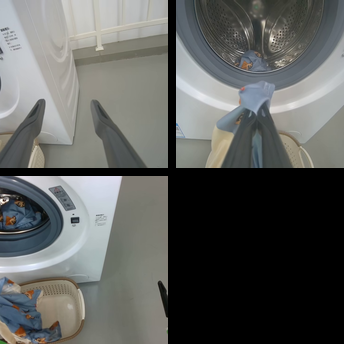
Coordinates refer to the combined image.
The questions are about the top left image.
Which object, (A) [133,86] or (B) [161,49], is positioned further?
(B) [161,49]

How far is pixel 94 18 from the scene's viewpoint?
2.967 ft

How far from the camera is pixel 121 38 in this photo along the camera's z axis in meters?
1.073

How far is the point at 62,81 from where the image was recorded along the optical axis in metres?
0.414

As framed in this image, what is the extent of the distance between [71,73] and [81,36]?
1.647ft

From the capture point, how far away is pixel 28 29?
21.6cm

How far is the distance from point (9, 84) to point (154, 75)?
80.2cm

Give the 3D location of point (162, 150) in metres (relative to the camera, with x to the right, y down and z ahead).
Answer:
(0.265, 0.227, 0.423)

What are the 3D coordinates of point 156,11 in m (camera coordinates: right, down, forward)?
(0.533, -0.538, 0.905)

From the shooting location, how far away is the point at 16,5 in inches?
7.22

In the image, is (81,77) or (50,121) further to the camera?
(81,77)

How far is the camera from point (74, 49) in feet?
3.519

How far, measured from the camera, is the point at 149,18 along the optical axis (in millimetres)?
928

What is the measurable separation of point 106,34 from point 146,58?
0.373 m

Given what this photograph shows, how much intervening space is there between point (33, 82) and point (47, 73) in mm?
44

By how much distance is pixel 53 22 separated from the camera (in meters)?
0.364

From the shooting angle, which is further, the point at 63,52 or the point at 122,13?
the point at 122,13

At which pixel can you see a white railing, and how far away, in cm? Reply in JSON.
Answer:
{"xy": [124, 20], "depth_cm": 92.9}
